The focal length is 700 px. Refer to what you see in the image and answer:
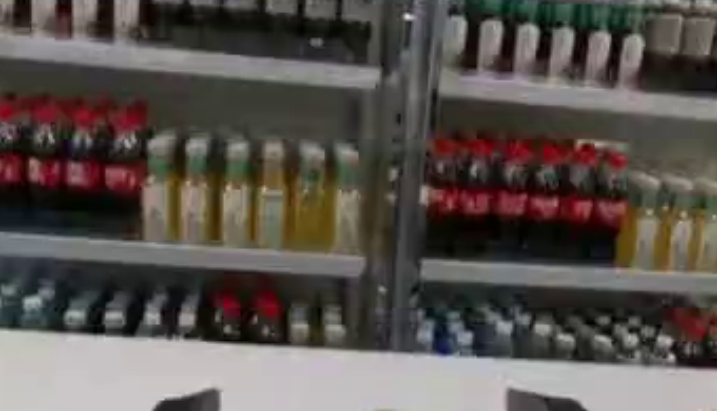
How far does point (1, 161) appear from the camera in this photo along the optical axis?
4.065 ft

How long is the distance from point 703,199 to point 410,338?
0.68 metres

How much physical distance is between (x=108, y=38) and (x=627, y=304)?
1.29 m

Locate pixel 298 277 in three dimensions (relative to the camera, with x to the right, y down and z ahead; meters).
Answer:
(-0.135, 0.160, 1.540)

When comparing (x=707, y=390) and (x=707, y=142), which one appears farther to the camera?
(x=707, y=142)

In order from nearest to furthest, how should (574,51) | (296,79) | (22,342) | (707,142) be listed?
(22,342) < (296,79) < (574,51) < (707,142)

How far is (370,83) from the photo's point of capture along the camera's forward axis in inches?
51.84

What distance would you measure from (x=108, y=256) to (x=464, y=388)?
874 millimetres

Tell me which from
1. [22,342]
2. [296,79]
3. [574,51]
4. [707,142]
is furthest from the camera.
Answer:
[707,142]

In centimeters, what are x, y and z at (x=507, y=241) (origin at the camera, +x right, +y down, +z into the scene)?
(30.1, 7.4, 143.3)

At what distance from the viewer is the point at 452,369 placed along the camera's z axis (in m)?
0.62

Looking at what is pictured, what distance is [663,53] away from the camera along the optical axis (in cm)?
144.8

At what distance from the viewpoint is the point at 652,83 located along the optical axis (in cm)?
148.6

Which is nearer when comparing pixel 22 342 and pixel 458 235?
pixel 22 342

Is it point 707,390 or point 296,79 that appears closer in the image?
point 707,390

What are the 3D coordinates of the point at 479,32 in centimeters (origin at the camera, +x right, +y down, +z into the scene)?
(23.5, -33.6, 138.6)

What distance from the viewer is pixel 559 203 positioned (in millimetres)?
1427

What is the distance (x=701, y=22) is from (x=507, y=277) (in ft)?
2.14

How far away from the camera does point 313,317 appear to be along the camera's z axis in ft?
4.83

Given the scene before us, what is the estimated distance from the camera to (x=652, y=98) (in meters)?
1.41

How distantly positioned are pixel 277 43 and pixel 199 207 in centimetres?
34.9

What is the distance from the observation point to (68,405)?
18.59 inches

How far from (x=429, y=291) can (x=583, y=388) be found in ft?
3.29
